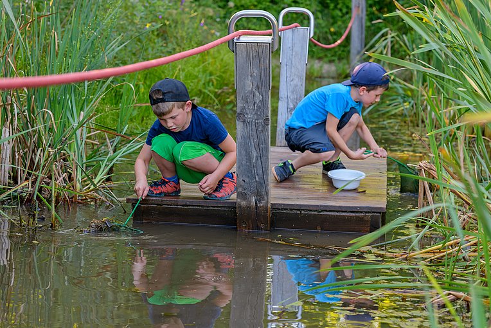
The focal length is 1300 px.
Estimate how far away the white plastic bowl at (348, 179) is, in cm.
766.5
